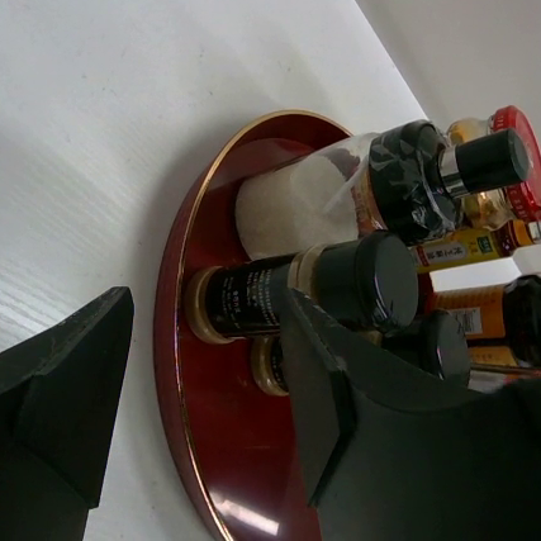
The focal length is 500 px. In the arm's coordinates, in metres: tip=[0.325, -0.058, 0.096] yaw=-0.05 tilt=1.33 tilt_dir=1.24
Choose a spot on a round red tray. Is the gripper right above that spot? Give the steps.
Round red tray: pixel (231, 432)
Going straight down, the gripper lands at: (62, 327)
Gap right in the image ≈ 0.099 m
Gap up in the image ≈ -0.043 m
Image right, in the arm's axes = (cos(yaw), sin(yaw)) = (cos(-0.05), sin(-0.05)) = (0.999, -0.050)
Image up, in the arm's axes = (-sin(yaw), cos(yaw)) = (0.050, 0.999)
Move = gap right × image right + gap up × image up = 0.099 × (0.999, -0.050) + (-0.043) × (0.050, 0.999) = (0.097, -0.048) m
Goal = tip + move = (0.325, -0.058) + (0.097, -0.048) = (0.422, -0.106) m
Distance to move = √(0.097² + (-0.048)²) = 0.108 m
Lined up (within 0.02 m)? 0.108 ≥ 0.02, so no
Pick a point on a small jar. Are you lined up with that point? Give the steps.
Small jar: pixel (362, 280)
Going straight down, the gripper lands at: (62, 327)
Gap right in the image ≈ 0.057 m
Gap up in the image ≈ 0.012 m
Image right, in the arm's axes = (cos(yaw), sin(yaw)) = (cos(-0.05), sin(-0.05)) = (0.999, -0.050)
Image up, in the arm's axes = (-sin(yaw), cos(yaw)) = (0.050, 0.999)
Move = gap right × image right + gap up × image up = 0.057 × (0.999, -0.050) + 0.012 × (0.050, 0.999) = (0.058, 0.009) m
Goal = tip + move = (0.325, -0.058) + (0.058, 0.009) = (0.383, -0.049) m
Distance to move = √(0.058² + 0.009²) = 0.059 m
Lined up (within 0.02 m)? 0.059 ≥ 0.02, so no
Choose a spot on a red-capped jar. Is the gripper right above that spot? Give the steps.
Red-capped jar: pixel (521, 202)
Going straight down, the gripper lands at: (62, 327)
Gap right in the image ≈ 0.173 m
Gap up in the image ≈ 0.068 m
Image right, in the arm's axes = (cos(yaw), sin(yaw)) = (cos(-0.05), sin(-0.05)) = (0.999, -0.050)
Image up, in the arm's axes = (-sin(yaw), cos(yaw)) = (0.050, 0.999)
Move = gap right × image right + gap up × image up = 0.173 × (0.999, -0.050) + 0.068 × (0.050, 0.999) = (0.176, 0.059) m
Goal = tip + move = (0.325, -0.058) + (0.176, 0.059) = (0.501, 0.001) m
Distance to move = √(0.176² + 0.059²) = 0.186 m
Lined up (within 0.02 m)? 0.186 ≥ 0.02, so no
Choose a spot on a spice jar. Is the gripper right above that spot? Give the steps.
Spice jar: pixel (399, 183)
Going straight down, the gripper lands at: (62, 327)
Gap right in the image ≈ 0.096 m
Gap up in the image ≈ 0.063 m
Image right, in the arm's axes = (cos(yaw), sin(yaw)) = (cos(-0.05), sin(-0.05)) = (0.999, -0.050)
Image up, in the arm's axes = (-sin(yaw), cos(yaw)) = (0.050, 0.999)
Move = gap right × image right + gap up × image up = 0.096 × (0.999, -0.050) + 0.063 × (0.050, 0.999) = (0.099, 0.058) m
Goal = tip + move = (0.325, -0.058) + (0.099, 0.058) = (0.424, 0.000) m
Distance to move = √(0.099² + 0.058²) = 0.115 m
Lined up (within 0.02 m)? 0.115 ≥ 0.02, so no
